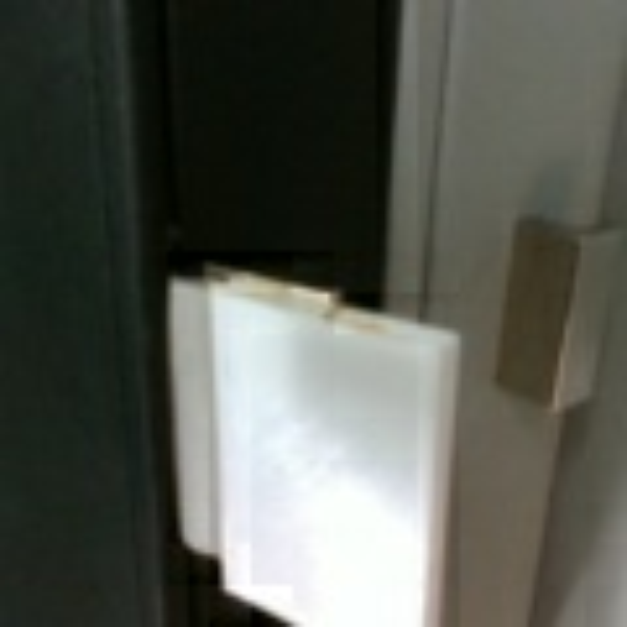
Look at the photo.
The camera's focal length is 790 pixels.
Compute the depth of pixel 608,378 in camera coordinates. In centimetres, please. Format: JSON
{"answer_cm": 18.6}
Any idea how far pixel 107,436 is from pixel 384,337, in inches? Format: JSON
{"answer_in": 2.1}
